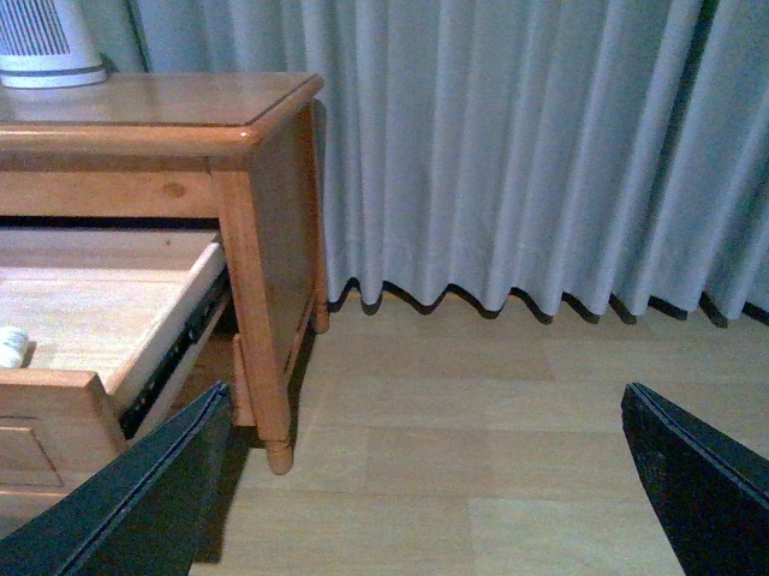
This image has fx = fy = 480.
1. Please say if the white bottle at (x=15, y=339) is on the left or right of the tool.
Confirmed: left.
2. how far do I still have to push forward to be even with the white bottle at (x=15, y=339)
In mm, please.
About 224 mm.
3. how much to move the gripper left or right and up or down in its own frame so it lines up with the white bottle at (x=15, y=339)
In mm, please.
Move 296 mm left and 145 mm down.
